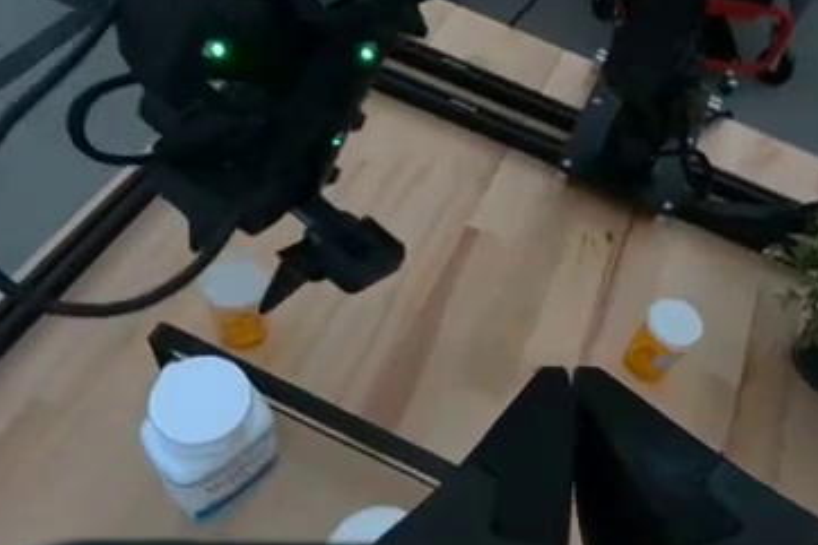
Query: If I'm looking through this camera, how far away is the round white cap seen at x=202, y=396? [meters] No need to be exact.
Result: 0.30 meters
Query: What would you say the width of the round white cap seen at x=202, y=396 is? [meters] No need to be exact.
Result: 0.04 meters
